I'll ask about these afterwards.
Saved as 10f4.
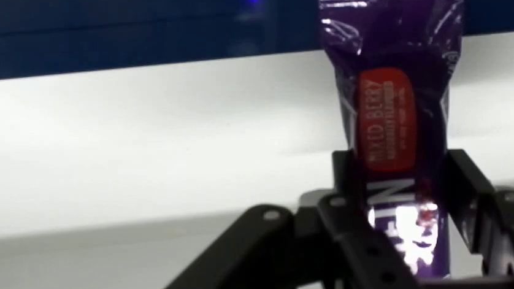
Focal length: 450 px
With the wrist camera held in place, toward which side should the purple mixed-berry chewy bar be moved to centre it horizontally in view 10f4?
left
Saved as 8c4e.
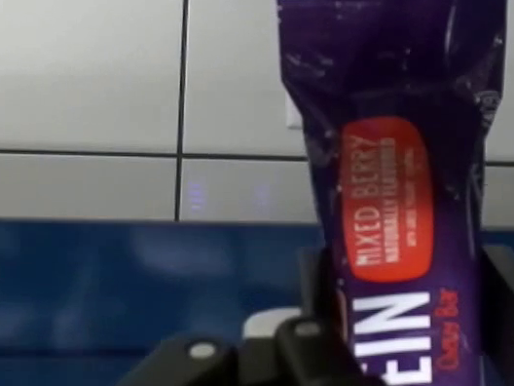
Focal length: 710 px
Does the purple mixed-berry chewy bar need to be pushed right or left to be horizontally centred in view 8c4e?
left
